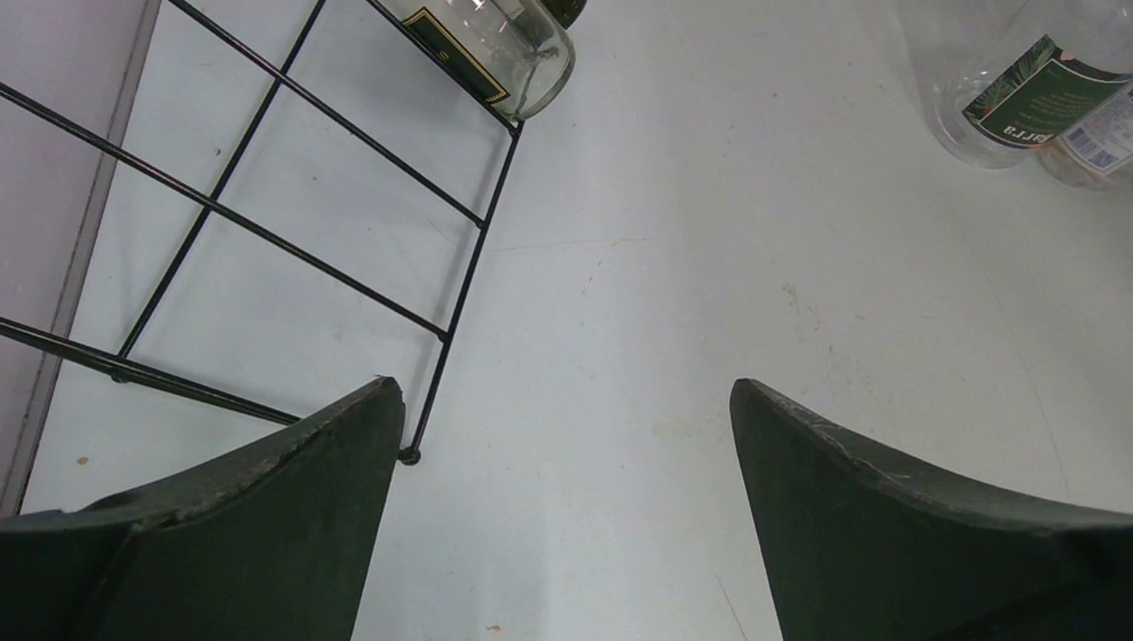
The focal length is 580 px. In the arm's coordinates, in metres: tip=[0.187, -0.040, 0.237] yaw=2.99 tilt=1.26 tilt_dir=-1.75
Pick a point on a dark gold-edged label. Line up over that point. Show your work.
Dark gold-edged label: pixel (458, 58)
Spot straight below the gripper: (538, 483)
Gap right in the image: about -0.059 m
Gap up in the image: about 0.269 m
Image right, in the arm's axes = (cos(yaw), sin(yaw)) = (cos(2.99), sin(2.99)) = (-0.989, 0.151)
Image up, in the arm's axes = (-sin(yaw), cos(yaw)) = (-0.151, -0.989)
Move = gap right * image right + gap up * image up = -0.059 * (-0.989, 0.151) + 0.269 * (-0.151, -0.989) = (0.018, -0.275) m
Goal = tip + move = (0.187, -0.040) + (0.018, -0.275) = (0.205, -0.315) m
Distance to move = sqrt(0.018^2 + (-0.275)^2) = 0.276 m
Lined up before the move (within 0.02 m)? 0.276 >= 0.02, so no
